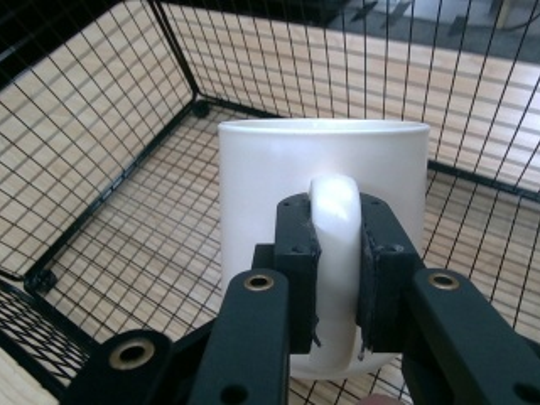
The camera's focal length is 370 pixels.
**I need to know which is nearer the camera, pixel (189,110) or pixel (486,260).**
Pixel (486,260)

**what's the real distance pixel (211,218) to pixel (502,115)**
8.7 inches

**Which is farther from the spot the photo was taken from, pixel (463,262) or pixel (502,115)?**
Pixel (502,115)

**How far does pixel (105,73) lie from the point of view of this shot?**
16.2 inches

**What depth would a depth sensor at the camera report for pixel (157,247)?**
10.1 inches

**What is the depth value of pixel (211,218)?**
10.2 inches

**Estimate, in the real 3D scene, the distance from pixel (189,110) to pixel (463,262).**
9.9 inches

